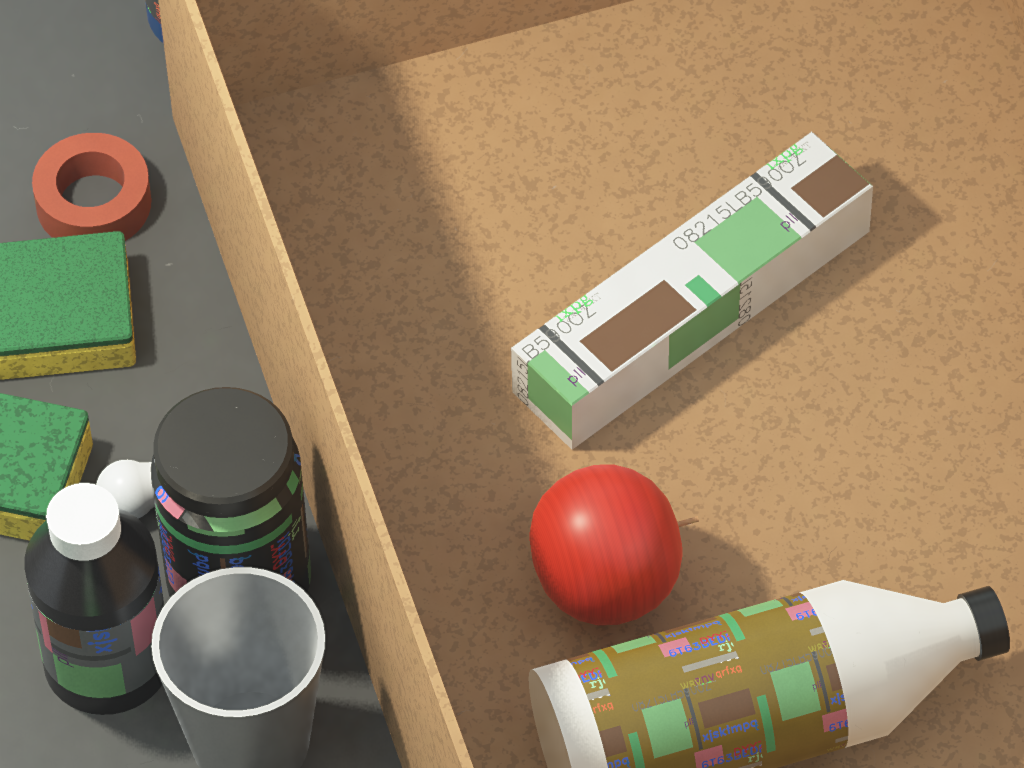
lens-to-jar located at (229, 488) distance (meters) = 1.99
lens-to-box located at (691, 290) distance (meters) = 2.13
lens-to-point (237, 677) distance (meters) = 2.05
lens-to-cup located at (241, 667) distance (meters) = 2.04
lens-to-point (954, 404) distance (meters) = 2.14
lens-to-point (805, 338) distance (meters) = 2.16
the cup located at (241, 667) to the jar located at (229, 488) straight line (meters) = 0.10
